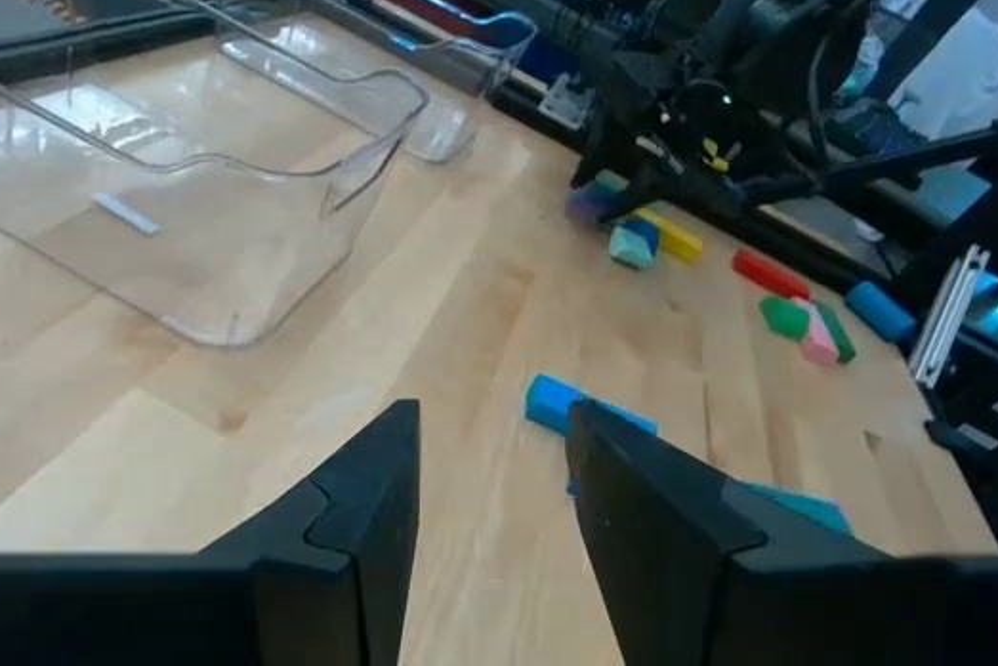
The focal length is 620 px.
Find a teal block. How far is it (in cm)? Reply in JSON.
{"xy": [628, 247], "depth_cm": 50.6}
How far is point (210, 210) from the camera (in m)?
0.37
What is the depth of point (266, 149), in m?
0.44
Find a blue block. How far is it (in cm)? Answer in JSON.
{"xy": [871, 304], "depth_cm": 62.6}
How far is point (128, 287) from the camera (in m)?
0.30
